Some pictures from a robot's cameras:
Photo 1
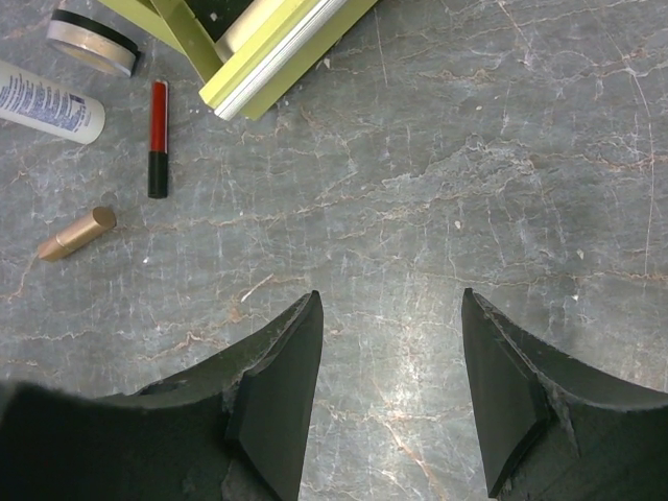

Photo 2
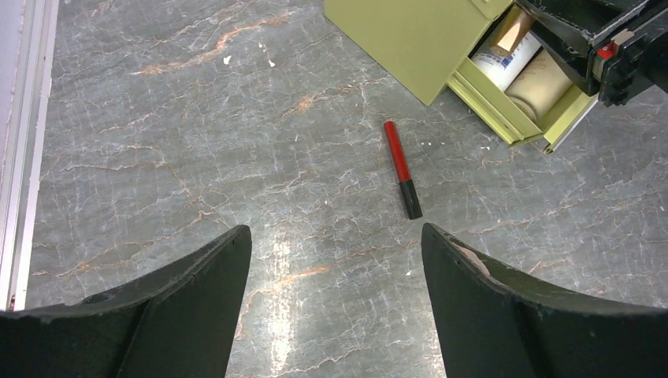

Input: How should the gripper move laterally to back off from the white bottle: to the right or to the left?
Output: left
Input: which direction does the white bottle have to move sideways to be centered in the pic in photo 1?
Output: right
